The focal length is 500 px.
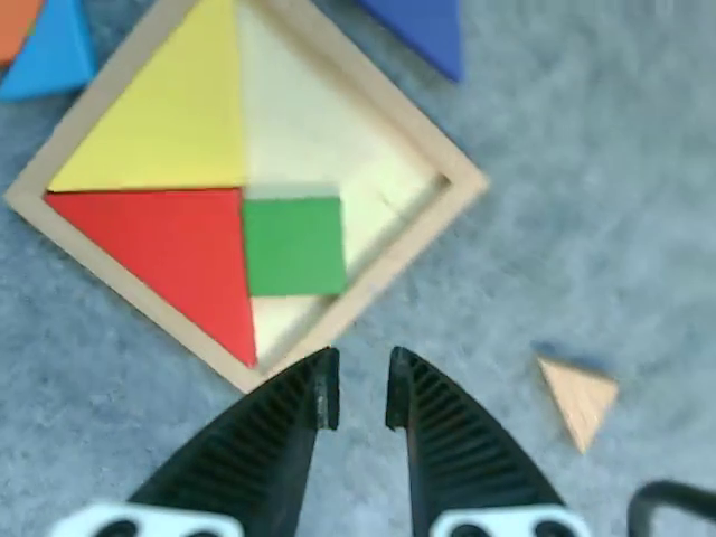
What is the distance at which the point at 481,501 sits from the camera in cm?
8.0

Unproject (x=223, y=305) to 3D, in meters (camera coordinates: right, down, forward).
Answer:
(-0.054, 0.013, 0.184)

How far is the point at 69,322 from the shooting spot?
0.194 metres

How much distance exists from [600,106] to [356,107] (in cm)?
8.7

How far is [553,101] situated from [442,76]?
41 millimetres

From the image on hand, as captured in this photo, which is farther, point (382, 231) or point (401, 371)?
point (382, 231)

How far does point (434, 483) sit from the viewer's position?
3.30 inches

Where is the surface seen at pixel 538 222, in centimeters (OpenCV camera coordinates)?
(6.3, -1.8, 18.9)

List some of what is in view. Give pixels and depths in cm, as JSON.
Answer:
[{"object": "square wooden tray", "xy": [461, 184], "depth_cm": 17.7}, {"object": "small plain-wood triangle", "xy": [578, 397], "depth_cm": 19.6}, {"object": "yellow triangle", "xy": [168, 111], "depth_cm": 16.8}, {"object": "red triangle", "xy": [168, 251], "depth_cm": 17.9}, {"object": "green square", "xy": [294, 246], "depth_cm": 17.8}]

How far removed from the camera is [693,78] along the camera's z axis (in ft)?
0.587

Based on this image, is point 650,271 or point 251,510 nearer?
point 251,510

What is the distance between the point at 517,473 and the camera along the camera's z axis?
0.085 m

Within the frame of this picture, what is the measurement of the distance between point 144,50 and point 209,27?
23 mm

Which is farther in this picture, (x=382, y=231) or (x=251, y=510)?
(x=382, y=231)

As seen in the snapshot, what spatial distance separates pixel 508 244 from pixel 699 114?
81 mm

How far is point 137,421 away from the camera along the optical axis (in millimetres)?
204

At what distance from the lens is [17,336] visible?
0.638ft

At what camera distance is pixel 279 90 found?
0.573 ft
